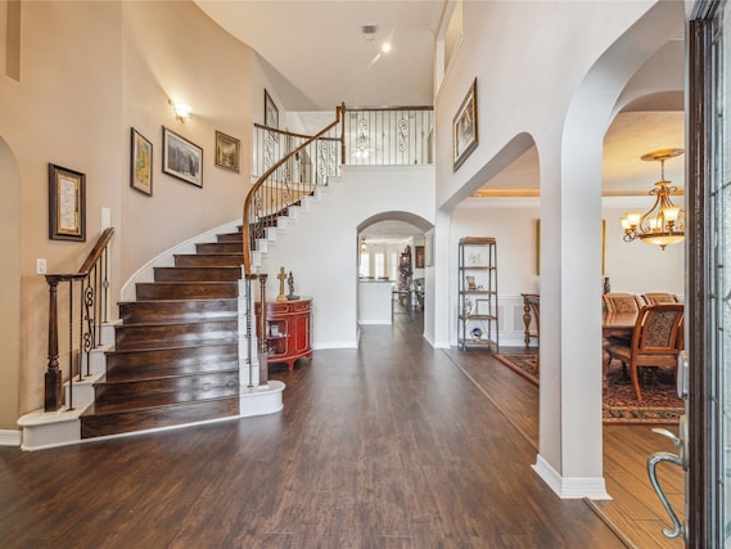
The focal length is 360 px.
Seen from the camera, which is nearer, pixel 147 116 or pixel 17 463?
pixel 17 463

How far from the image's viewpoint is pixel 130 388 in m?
2.94

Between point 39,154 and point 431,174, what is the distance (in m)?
4.93

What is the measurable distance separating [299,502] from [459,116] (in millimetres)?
4102

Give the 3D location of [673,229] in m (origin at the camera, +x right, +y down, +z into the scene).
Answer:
(3.37, -0.49, 4.02)

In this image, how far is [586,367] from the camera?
2043 millimetres

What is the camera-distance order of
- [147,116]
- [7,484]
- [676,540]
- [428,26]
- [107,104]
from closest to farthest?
[676,540]
[7,484]
[107,104]
[147,116]
[428,26]

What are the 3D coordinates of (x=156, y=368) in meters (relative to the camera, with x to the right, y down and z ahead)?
(-1.87, 0.83, 3.14)

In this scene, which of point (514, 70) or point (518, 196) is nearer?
point (514, 70)

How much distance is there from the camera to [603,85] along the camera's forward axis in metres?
1.85

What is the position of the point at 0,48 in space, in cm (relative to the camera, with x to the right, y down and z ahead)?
(-269, -166, 257)

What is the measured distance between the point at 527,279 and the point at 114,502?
6.17 meters

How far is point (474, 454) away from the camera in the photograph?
2.50 meters

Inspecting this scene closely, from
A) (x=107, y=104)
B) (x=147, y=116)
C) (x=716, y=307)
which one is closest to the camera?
(x=716, y=307)

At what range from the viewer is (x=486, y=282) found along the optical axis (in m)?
6.27

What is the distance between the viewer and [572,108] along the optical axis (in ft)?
6.41

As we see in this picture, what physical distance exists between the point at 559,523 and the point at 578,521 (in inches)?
4.3

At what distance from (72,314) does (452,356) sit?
452 centimetres

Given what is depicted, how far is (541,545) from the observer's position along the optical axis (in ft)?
5.58

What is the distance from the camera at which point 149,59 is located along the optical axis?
421cm

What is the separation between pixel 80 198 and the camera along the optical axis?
10.3ft

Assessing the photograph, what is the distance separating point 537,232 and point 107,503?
6.50 metres

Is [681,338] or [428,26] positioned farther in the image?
[428,26]
